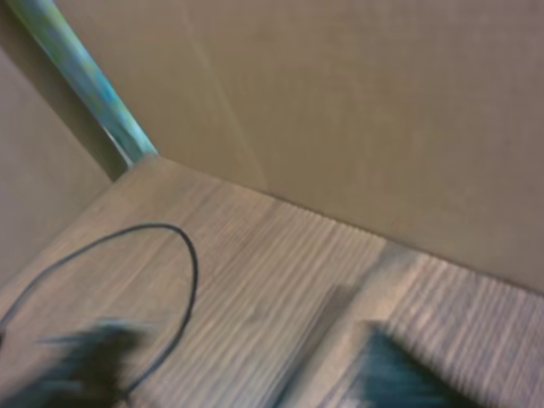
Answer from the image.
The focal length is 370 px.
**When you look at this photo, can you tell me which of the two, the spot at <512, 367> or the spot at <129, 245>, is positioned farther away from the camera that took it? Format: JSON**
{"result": "spot at <129, 245>"}

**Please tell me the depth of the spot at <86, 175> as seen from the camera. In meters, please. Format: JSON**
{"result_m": 0.490}

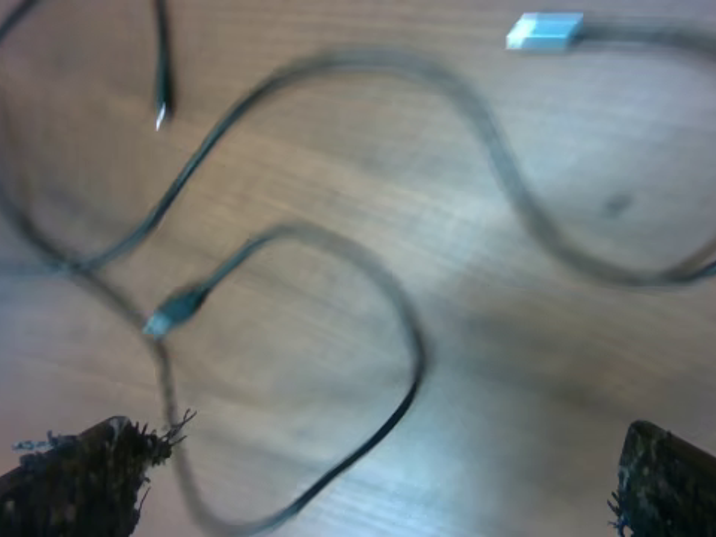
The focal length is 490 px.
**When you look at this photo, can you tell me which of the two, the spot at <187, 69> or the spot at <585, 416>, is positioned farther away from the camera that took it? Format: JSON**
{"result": "spot at <187, 69>"}

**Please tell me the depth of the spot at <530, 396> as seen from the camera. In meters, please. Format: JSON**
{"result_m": 0.246}

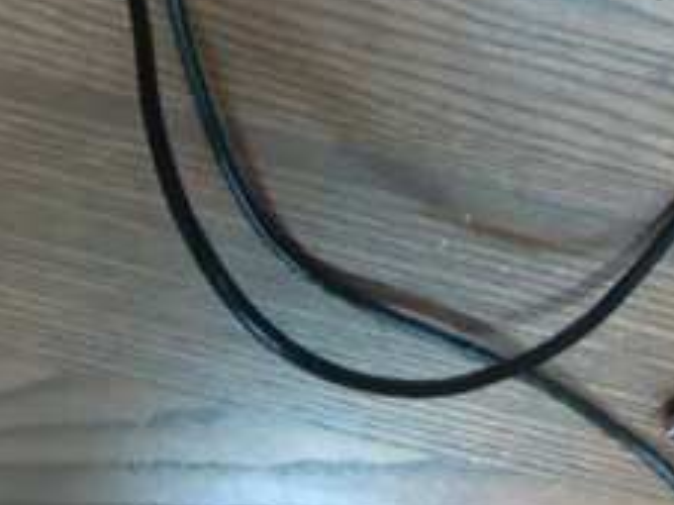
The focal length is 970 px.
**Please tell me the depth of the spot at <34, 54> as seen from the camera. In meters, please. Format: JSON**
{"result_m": 0.282}

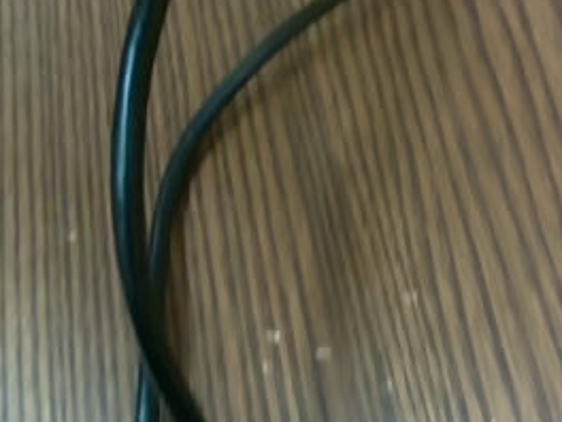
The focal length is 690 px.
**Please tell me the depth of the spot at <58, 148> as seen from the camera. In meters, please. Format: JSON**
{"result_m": 0.165}

